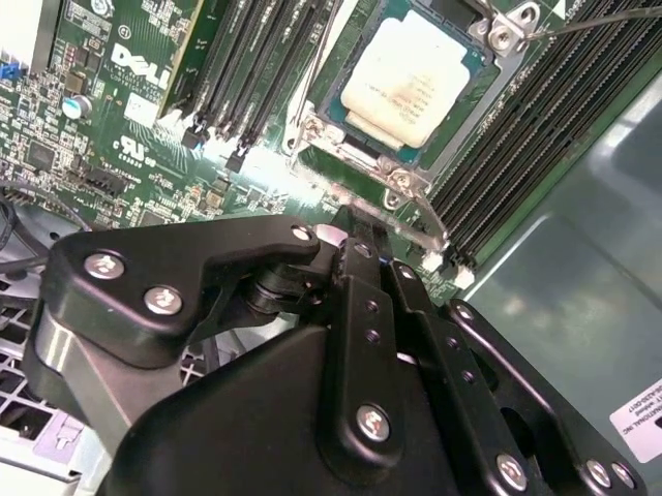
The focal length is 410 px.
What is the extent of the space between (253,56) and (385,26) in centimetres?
5.5

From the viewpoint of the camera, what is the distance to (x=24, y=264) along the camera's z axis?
20.5cm

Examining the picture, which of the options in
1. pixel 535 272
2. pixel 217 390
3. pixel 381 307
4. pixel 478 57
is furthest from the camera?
pixel 535 272

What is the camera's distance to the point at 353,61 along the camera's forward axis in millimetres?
170

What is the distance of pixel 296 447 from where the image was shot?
0.062 m

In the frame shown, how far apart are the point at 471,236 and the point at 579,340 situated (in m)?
0.075

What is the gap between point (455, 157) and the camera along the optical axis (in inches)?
7.61

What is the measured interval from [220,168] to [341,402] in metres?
0.158

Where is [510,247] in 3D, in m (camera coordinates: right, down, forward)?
(0.094, 0.001, 0.211)

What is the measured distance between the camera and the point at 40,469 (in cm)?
19.0

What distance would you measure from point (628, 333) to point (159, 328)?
5.85 inches

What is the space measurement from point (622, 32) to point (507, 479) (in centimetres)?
18.4

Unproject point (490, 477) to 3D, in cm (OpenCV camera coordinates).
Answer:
(2.5, 3.6, 6.3)

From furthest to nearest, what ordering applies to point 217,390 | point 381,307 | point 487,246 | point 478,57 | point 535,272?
point 487,246 > point 535,272 > point 478,57 > point 381,307 > point 217,390

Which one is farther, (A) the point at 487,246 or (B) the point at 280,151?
(A) the point at 487,246

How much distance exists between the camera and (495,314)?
0.662ft

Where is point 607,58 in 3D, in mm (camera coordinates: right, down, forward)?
(116, -78, 169)

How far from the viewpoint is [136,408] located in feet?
0.207

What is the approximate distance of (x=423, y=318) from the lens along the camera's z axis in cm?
10.4

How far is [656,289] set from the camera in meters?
0.136

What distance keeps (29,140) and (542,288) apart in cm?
24.9

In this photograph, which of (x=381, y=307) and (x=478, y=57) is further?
(x=478, y=57)

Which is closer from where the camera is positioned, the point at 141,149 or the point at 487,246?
the point at 141,149
